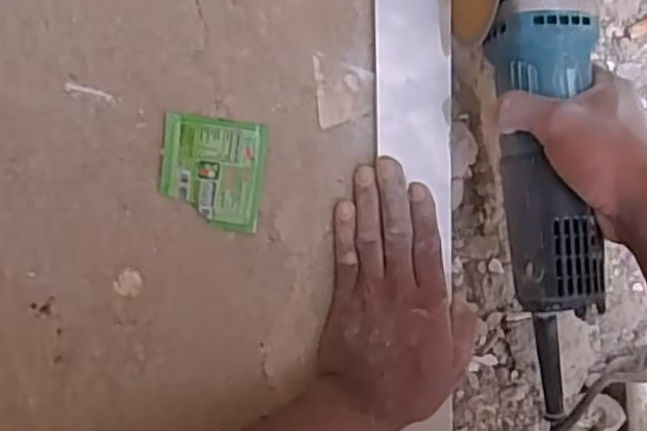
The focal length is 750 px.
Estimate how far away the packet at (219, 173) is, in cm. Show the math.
Edge pixels: (215, 117), (216, 227)
True span ≈ 7.6 cm
Span in the image = √((216 − 215)² + (227 − 117)²) = 110 px
Distance from the camera = focal length × true span ÷ span in the image = 750 × 7.6 ÷ 110 = 51.8 cm
